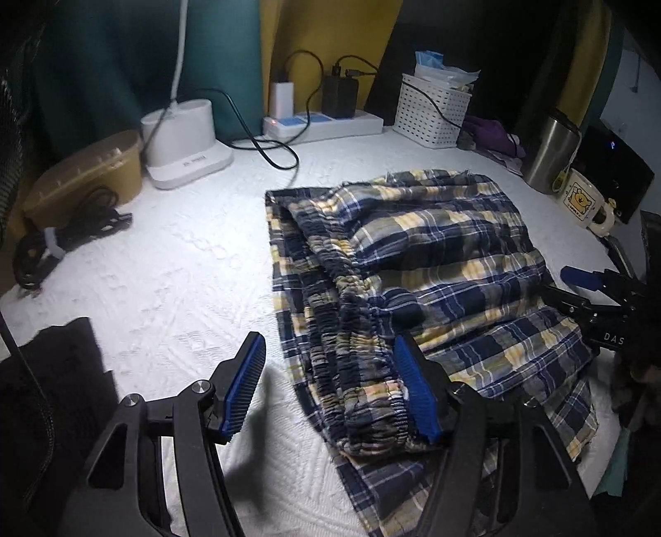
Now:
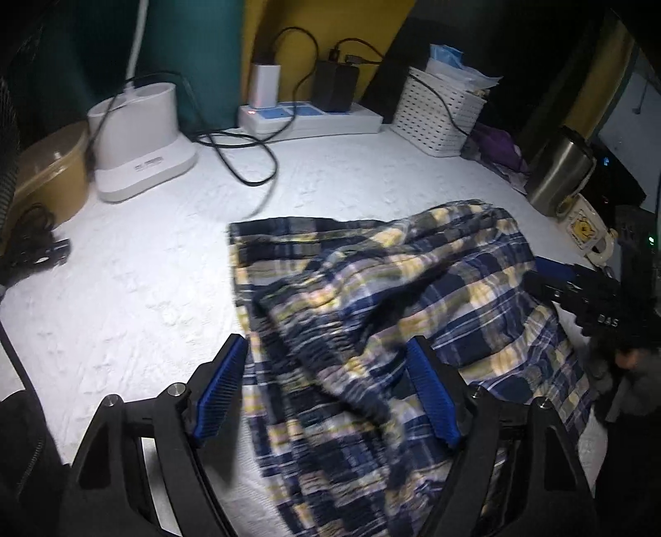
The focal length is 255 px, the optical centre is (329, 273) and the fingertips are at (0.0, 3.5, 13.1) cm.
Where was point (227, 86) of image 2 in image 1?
[252, 102]
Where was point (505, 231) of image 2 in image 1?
[485, 192]
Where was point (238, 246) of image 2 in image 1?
[272, 205]
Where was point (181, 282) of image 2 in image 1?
[228, 234]
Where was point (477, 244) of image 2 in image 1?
[456, 197]
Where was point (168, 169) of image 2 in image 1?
[210, 165]
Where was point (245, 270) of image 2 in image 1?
[277, 221]
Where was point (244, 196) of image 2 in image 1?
[274, 181]
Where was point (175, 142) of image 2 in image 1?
[214, 146]
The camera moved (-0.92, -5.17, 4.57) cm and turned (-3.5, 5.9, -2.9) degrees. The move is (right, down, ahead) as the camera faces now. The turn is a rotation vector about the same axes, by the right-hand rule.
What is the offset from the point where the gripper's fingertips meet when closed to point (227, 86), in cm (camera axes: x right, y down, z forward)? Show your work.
In image 1: (252, 102)
Lens distortion: large, but it mostly cancels out here
Without the rotation = (252, 102) rotated by (3.5, -5.9, 2.9) degrees = (228, 67)
Shift in y = 67 − 86 = -19 px
Pixels from centre = 67 − 273 = -206 px
Depth = (focal length × move down − pixels from centre × move ahead) ÷ shift = (255 × (-5.17) − (-206) × 4.57) ÷ (-19) = (-1318.35 − (-941.42)) ÷ (-19) = -376.93 ÷ (-19) = 19.8 cm
Right of the camera ≈ -10.7 cm
Down from the camera ≈ -19.7 cm
Offset = (right, down, depth) − fingertips = (-10.7, -19.7, 19.8) − (0.0, 3.5, 13.1) = (-10.7, -23.2, 6.7) cm
Is that point where the fingertips would close? no
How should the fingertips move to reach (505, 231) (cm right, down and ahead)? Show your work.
In image 1: (485, 192)
Lens distortion: large, but it mostly cancels out here
Without the rotation = (485, 192) rotated by (3.5, -5.9, 2.9) degrees = (458, 187)
Shift in x = 458 − 505 = -47 px
Pixels from centre = 458 − 329 = 129 px
Depth = (focal length × move right − pixels from centre × move ahead) ÷ shift = (255 × (-0.92) − 129 × 4.57) ÷ (-47) = (-234.6 − 589.53) ÷ (-47) = -824.13 ÷ (-47) = 17.5 cm
Right of the camera ≈ 14.8 cm
Down from the camera ≈ -3.6 cm
Offset = (right, down, depth) − fingertips = (14.8, -3.6, 17.5) − (0.0, 3.5, 13.1) = (14.8, -7.1, 4.4) cm
Is that point where the fingertips would close? no
